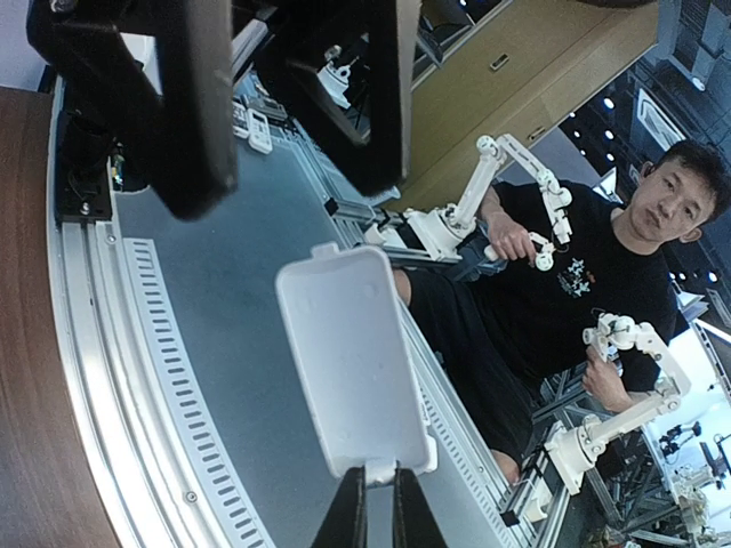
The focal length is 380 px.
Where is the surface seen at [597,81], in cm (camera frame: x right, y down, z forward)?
(158.6, -145.5, 216.6)

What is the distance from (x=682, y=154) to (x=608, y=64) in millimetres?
2103

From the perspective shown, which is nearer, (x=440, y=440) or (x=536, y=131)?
(x=440, y=440)

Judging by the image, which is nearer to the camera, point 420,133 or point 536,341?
point 536,341

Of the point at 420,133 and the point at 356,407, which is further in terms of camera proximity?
the point at 420,133

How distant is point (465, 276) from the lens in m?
1.030

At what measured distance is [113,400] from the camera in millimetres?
269

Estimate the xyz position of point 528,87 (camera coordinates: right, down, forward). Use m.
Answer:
(0.999, -1.297, 2.155)

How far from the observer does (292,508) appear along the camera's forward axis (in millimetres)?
328

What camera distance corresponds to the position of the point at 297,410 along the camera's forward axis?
41.0 cm

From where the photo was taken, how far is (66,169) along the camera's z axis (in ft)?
1.086

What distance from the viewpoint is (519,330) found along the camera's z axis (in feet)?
3.081

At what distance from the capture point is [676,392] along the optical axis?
0.630m

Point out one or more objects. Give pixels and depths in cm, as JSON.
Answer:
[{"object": "cover", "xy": [354, 365], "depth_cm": 9.0}]

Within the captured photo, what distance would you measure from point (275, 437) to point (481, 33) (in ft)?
9.318

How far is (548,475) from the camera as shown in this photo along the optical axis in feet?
2.315

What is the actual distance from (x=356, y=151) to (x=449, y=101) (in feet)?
8.819

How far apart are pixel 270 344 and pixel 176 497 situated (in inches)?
8.44
